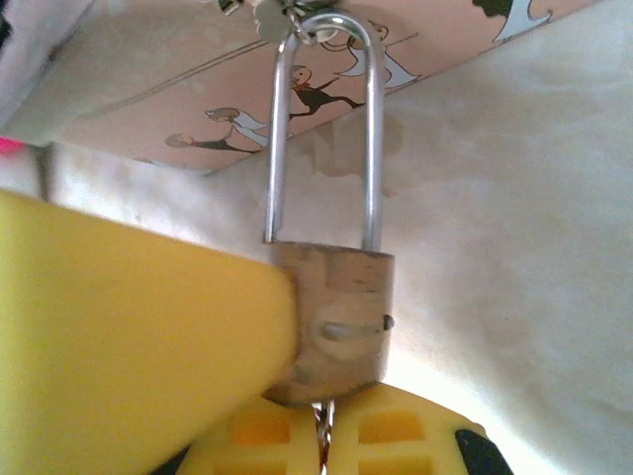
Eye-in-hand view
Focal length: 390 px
Operator: camera view, up or down, to get the fingers pointed at the brass padlock
a) up
b) down
Robot: a) up
Operator: Which side of the fingers is the brass padlock on, and how far over?
Robot: 0.4 cm right
